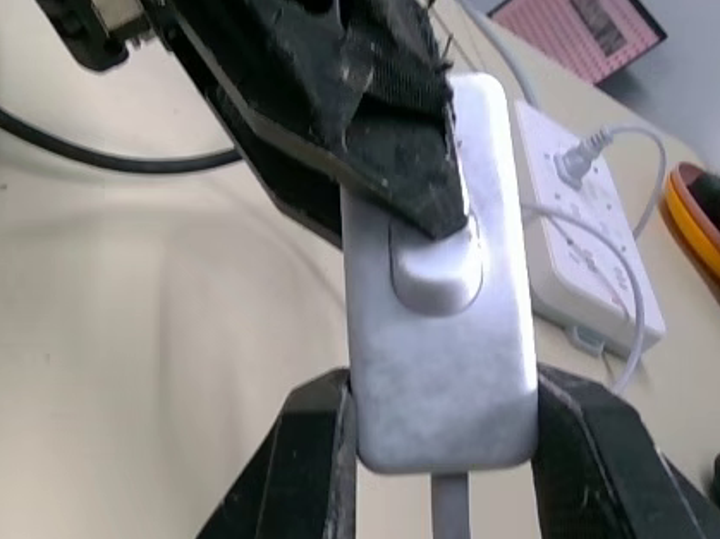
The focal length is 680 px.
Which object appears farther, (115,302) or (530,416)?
(115,302)

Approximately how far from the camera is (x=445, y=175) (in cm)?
9.4

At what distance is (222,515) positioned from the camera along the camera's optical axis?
0.066 m

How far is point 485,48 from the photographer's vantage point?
1.987ft

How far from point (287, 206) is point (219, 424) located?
0.342ft

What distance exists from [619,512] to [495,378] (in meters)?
0.029

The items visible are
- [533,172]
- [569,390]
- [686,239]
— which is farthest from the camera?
[686,239]

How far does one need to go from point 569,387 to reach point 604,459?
0.70 inches

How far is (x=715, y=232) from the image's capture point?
0.548 metres

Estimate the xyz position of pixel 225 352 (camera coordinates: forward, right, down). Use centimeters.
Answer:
(22.3, -4.4, 2.8)

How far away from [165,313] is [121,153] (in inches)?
2.73

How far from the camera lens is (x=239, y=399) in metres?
0.214

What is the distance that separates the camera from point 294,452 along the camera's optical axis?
2.85 inches

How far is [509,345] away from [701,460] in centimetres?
32.4

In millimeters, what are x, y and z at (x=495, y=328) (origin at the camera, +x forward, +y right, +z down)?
(91, 18, 8)

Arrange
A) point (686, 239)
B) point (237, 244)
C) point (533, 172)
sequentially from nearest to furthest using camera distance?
1. point (237, 244)
2. point (533, 172)
3. point (686, 239)

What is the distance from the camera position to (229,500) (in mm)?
68

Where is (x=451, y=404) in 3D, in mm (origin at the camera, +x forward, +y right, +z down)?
(88, 12, 18)

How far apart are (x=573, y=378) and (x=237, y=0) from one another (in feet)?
0.213

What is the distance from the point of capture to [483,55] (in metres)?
0.592

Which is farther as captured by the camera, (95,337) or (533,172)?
(533,172)

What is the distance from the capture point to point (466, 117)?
99 millimetres

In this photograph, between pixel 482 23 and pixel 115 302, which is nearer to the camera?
pixel 115 302
